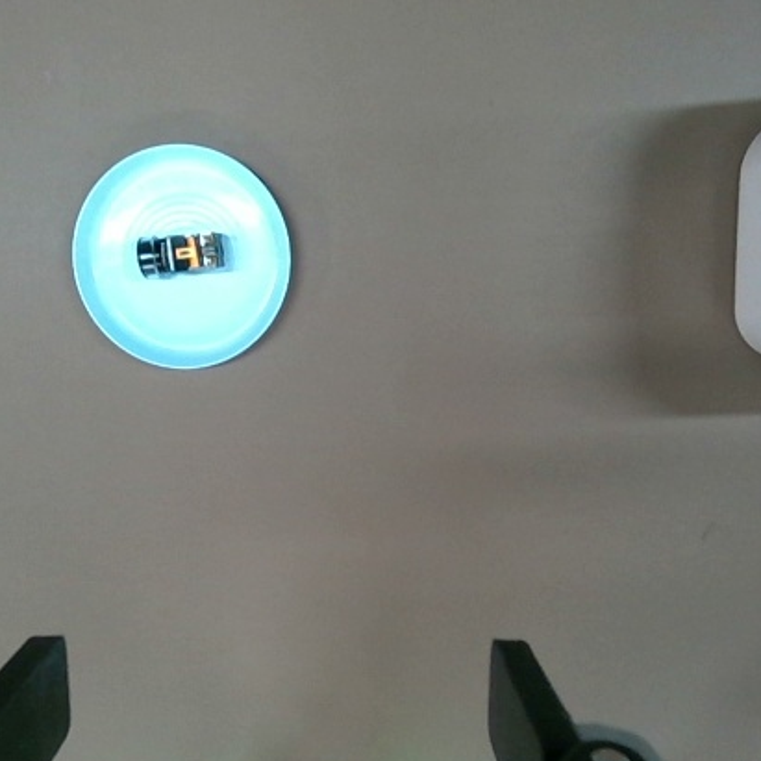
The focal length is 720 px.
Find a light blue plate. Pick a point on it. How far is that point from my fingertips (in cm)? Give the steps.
Where the fingertips would meet: pixel (279, 679), depth: about 16.4 cm
Light blue plate: pixel (189, 321), depth: about 62.7 cm
Ahead = object depth - fingertip depth = 62.7 - 16.4 = 46.3 cm
Right of the fingertips: about -10.7 cm
Down from the fingertips: about -13.8 cm
Total distance = sqrt(ahead^2 + right^2 + down^2) = sqrt(46.3^2 + (-10.7)^2 + (-13.8)^2) = 49.5 cm
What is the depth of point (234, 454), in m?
0.652
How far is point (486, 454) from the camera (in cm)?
64.1
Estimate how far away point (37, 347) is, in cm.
64.2
